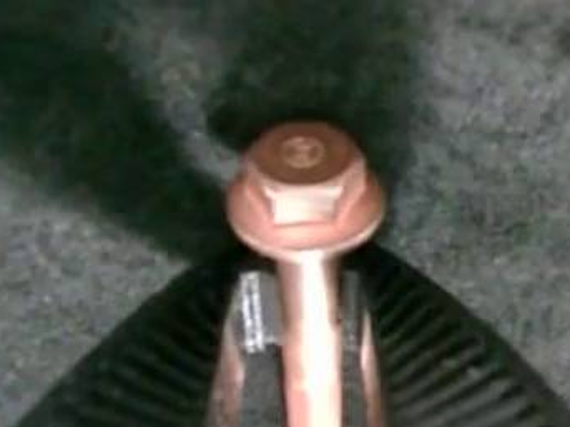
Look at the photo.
1. How far from the point at (x=34, y=188) is the copper bolt at (x=304, y=198)? Tell me briefly.
Around 1.8 in, point to point.
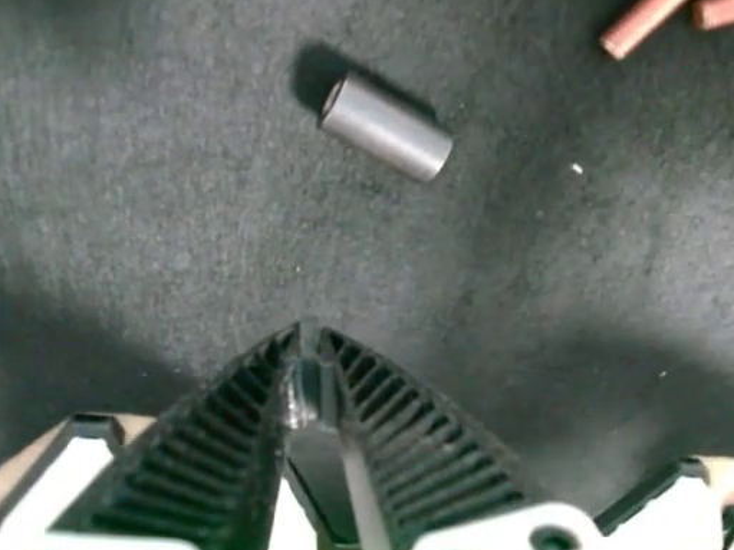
2. How far from the counter at (x=102, y=204) is the point at (x=333, y=134)? Tell me briefly.
Around 2.8 in, point to point.
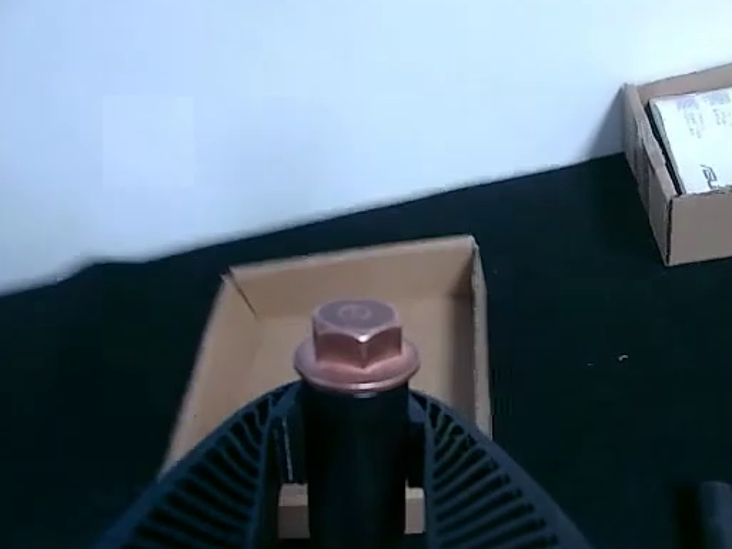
3. How far from the black sleeve at (x=356, y=465) is the copper bolt at (x=356, y=342)? Tell me briefly.
Around 0.9 in, point to point.
